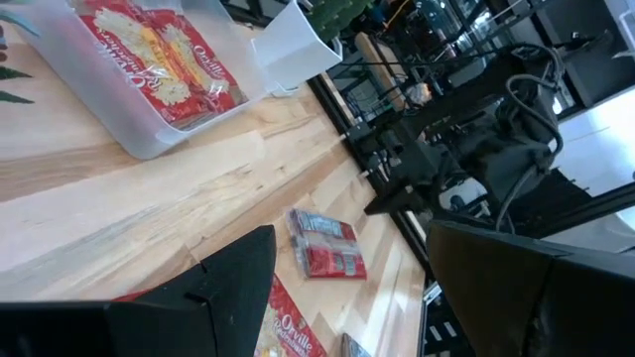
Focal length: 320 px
camera depth of the surface at (538,300): 5.6 centimetres
dist the surface at (391,228) to the surface at (538,300): 71.4 centimetres
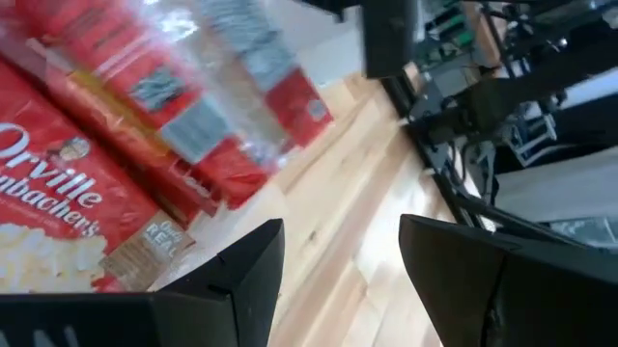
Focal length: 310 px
camera depth of the surface at (125,320): 3.6 centimetres
dist the surface at (125,320) to the surface at (381,193): 43.5 centimetres
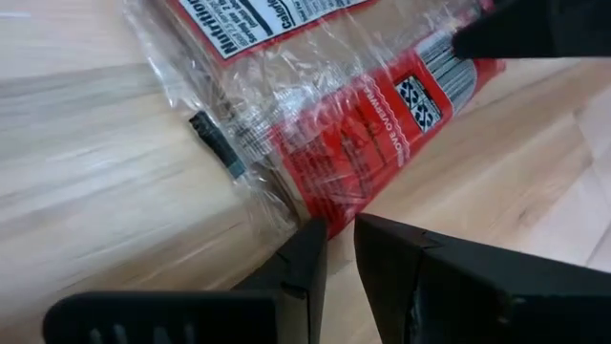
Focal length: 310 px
camera depth of the surface at (341,206): 10.3 centimetres
dist the surface at (458,201) to the surface at (210,259): 11.9 centimetres
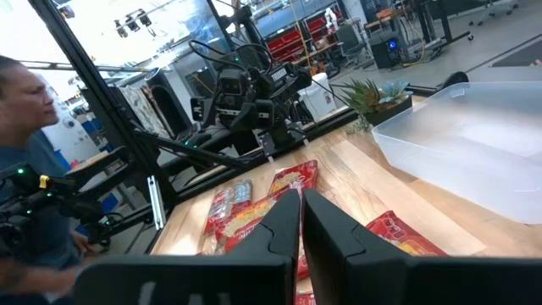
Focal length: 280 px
camera depth of the surface at (196,207): 67.6 centimetres
dist the surface at (435,144) to the surface at (196,207): 53.0 centimetres
